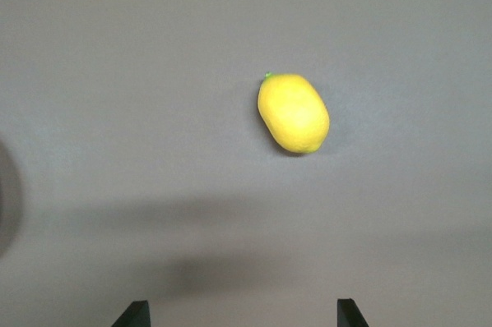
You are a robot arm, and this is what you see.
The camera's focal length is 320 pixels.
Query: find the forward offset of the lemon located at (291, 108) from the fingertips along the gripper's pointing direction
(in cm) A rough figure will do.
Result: 15
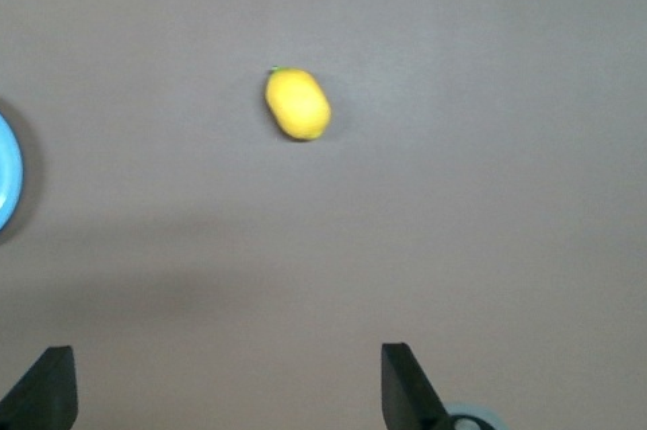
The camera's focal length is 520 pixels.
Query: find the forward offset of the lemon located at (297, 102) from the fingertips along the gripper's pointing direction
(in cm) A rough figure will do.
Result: 41
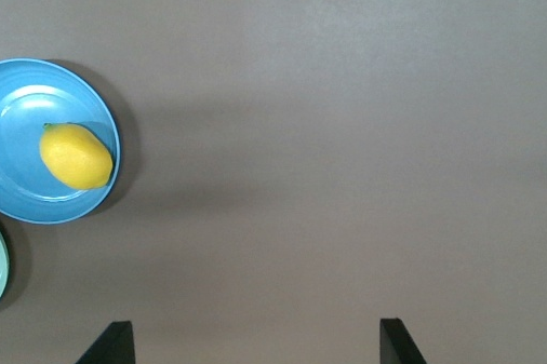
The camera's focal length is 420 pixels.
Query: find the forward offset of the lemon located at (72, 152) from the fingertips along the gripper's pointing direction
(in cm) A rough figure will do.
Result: 30
